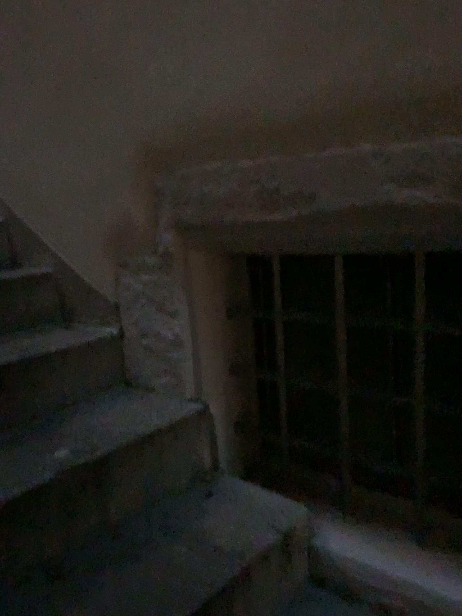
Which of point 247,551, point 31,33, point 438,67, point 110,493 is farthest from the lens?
point 31,33

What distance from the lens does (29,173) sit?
177 centimetres

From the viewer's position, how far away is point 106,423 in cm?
122

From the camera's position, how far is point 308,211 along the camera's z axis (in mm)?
1048

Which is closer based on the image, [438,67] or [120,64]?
[438,67]

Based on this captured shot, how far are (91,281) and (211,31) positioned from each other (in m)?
0.81

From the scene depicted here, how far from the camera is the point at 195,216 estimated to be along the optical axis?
1253 millimetres

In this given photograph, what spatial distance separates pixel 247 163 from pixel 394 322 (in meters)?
0.47

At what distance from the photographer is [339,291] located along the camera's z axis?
3.72 ft

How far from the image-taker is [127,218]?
143 cm

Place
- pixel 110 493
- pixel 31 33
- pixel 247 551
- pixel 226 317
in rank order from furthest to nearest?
pixel 31 33
pixel 226 317
pixel 110 493
pixel 247 551

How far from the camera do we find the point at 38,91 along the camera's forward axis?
1.65 m

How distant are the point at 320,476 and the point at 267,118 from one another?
2.96 feet

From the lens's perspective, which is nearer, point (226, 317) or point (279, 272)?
point (279, 272)

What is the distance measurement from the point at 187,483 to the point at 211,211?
683mm

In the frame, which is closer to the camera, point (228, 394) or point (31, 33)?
point (228, 394)

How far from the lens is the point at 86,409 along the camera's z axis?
1.35 metres

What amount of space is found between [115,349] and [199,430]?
37 cm

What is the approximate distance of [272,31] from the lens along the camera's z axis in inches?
39.8

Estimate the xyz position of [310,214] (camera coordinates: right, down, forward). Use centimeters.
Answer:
(16, -18, 105)

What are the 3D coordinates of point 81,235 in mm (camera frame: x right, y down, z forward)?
(-457, -202, 1595)

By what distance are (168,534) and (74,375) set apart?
0.54 metres

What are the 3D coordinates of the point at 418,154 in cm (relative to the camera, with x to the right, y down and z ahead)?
(32, -25, 87)
